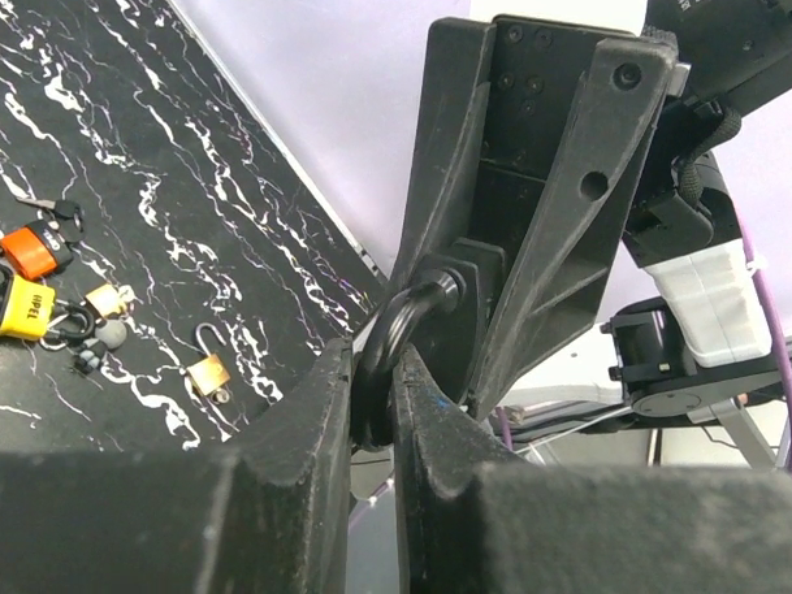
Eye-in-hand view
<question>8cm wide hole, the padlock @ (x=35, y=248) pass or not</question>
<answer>yes</answer>
